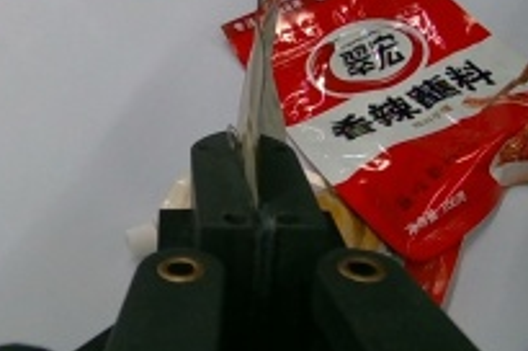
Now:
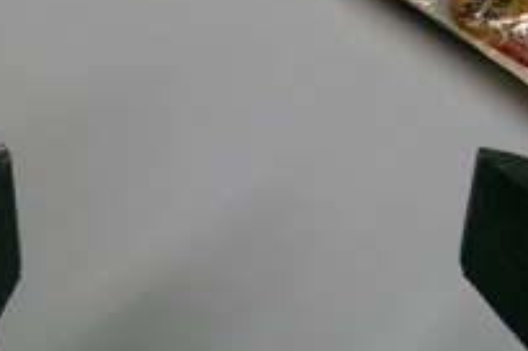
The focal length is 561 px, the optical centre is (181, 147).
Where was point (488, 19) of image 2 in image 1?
hidden
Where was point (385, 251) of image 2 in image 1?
out of view
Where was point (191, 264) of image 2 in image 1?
out of view
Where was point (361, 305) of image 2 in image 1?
out of view
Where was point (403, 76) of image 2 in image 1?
out of view
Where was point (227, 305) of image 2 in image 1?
out of view
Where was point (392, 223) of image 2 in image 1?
out of view
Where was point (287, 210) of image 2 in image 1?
out of view
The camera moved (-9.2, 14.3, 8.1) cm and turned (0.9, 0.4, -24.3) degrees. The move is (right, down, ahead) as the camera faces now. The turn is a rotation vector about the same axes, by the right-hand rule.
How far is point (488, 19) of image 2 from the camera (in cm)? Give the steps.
Match in image 1: hidden, so can't triangulate
Depth ≈ 20.7 cm
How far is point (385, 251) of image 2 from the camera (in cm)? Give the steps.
Match in image 1: out of view, so can't triangulate
Depth ≈ 16.1 cm
